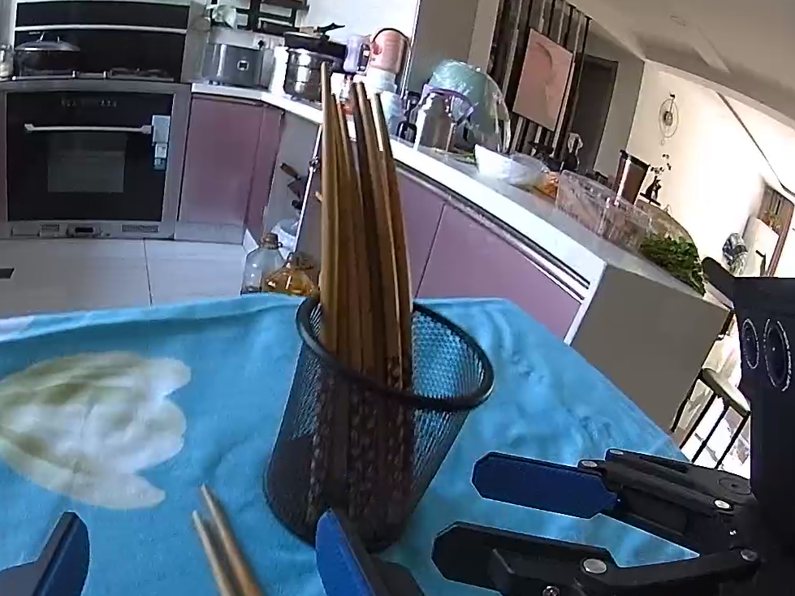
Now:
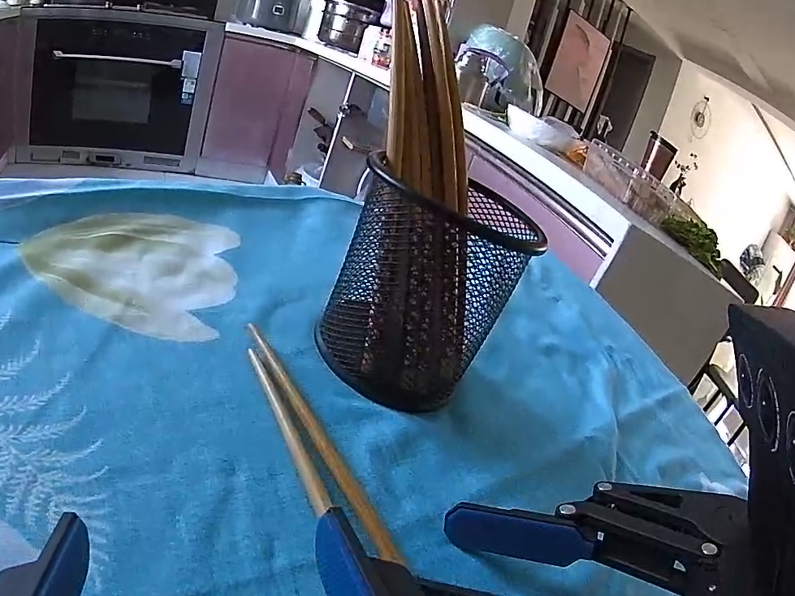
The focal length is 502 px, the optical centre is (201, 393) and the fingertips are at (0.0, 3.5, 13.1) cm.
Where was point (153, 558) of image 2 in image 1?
out of view
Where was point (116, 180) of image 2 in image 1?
[73, 304]
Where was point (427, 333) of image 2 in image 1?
[372, 481]
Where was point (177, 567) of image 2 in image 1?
out of view
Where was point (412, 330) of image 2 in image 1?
[356, 482]
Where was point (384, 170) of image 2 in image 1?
[317, 335]
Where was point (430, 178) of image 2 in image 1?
[371, 319]
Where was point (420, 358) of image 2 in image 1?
[364, 507]
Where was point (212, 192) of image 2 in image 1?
[160, 320]
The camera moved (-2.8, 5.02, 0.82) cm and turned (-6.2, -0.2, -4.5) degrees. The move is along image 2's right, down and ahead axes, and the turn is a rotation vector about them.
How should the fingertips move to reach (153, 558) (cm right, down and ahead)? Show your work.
Match in image 1: out of view, so can't triangulate
Depth ≈ 15.1 cm
Right of the camera ≈ -1.5 cm
Down from the camera ≈ 5.2 cm
From the fingertips = (right, down, depth) − fingertips = (-1.5, 5.2, 15.1) − (0.0, 3.5, 13.1) = (-1.5, 1.7, 2.0) cm
Between the fingers? no
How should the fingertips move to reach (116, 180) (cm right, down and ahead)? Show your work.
Match in image 1: (73, 304)
Lens distortion: too large to triangulate
Depth ≈ 31.9 cm
Right of the camera ≈ -5.8 cm
Down from the camera ≈ -14.6 cm
From the fingertips = (right, down, depth) − fingertips = (-5.8, -14.6, 31.9) − (0.0, 3.5, 13.1) = (-5.8, -18.1, 18.8) cm
Between the fingers? no
